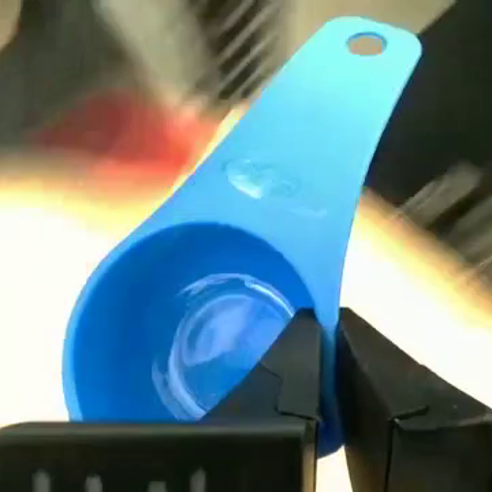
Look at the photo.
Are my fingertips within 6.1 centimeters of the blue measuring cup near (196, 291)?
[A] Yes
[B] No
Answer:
A
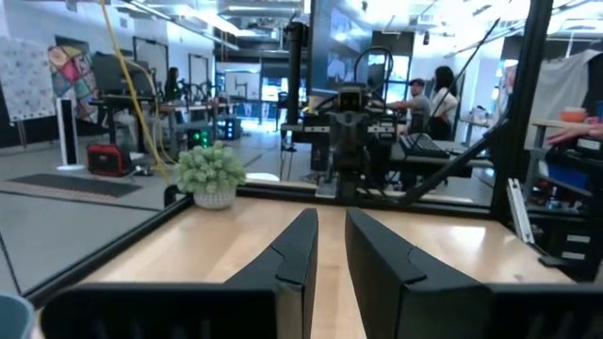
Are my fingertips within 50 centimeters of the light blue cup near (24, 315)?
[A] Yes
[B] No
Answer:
A
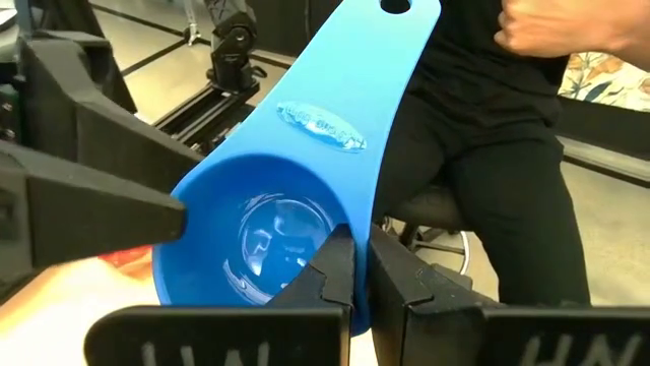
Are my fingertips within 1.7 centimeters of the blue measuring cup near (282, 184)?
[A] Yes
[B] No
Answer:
B
